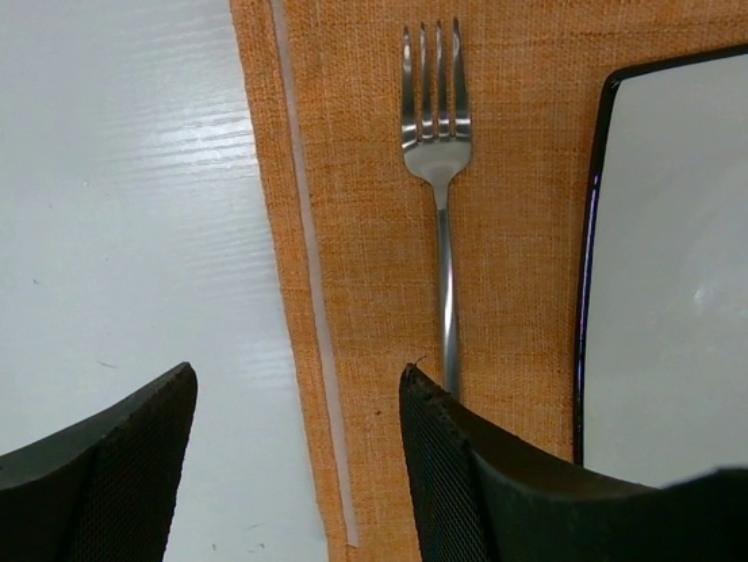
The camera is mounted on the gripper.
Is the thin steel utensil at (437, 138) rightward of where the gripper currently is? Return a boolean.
true
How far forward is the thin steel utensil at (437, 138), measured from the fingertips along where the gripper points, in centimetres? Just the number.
10.1
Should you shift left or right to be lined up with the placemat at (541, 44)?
right
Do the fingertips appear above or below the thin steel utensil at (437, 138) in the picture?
below
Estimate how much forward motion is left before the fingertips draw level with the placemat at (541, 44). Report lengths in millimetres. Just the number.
110
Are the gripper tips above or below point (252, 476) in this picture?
above
